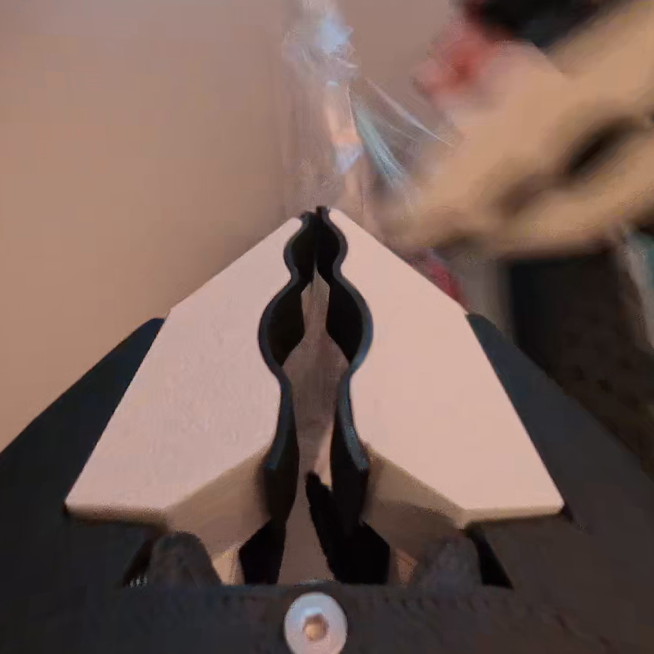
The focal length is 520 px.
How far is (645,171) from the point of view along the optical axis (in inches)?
6.08

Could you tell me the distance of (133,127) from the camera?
20.0 cm

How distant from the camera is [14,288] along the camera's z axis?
16.1 cm

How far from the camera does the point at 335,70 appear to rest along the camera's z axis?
0.172 metres

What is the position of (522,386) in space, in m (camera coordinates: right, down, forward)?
(0.030, 0.008, 0.083)

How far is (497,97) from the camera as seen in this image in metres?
0.133

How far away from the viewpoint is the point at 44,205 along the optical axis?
17.3 centimetres

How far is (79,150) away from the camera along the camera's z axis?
0.185 m

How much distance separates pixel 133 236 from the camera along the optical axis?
0.614 ft

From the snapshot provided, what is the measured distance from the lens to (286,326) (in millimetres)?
103
